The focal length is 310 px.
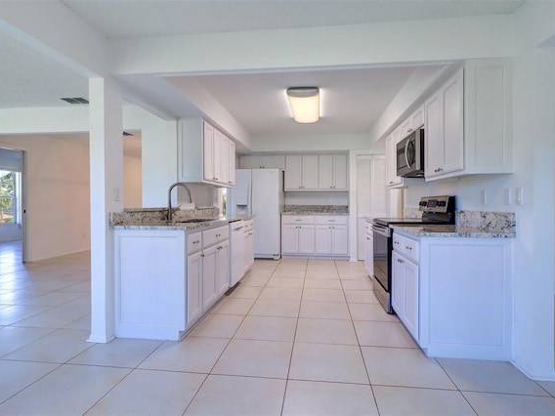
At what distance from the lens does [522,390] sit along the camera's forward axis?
1.80 m

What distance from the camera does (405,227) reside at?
283cm

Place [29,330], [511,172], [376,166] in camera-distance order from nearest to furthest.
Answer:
[511,172] < [29,330] < [376,166]

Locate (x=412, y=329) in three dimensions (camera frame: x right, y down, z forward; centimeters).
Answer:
(102, 91, 233)

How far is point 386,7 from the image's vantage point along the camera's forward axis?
204 centimetres

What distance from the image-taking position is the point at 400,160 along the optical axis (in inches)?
143

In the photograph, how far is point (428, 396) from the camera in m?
1.72

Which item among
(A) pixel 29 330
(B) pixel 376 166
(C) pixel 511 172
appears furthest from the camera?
(B) pixel 376 166

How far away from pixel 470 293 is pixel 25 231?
6.76 meters

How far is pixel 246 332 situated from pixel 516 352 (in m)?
1.91

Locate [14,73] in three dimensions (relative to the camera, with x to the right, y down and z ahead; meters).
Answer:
(-2.53, -1.29, 2.95)

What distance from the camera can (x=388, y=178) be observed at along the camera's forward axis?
14.6 feet

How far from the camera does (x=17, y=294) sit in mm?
3606

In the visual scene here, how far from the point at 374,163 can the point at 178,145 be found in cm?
351

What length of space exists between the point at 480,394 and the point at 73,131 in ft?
16.3

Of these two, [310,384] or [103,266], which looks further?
[103,266]

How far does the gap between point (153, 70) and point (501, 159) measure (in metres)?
2.67

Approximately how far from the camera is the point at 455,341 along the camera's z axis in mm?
2159

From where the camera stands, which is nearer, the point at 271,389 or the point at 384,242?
the point at 271,389

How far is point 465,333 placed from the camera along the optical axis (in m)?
2.15

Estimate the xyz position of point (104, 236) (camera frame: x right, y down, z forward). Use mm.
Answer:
(-1340, 222, 2382)

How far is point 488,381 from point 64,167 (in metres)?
7.48

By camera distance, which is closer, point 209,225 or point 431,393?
point 431,393
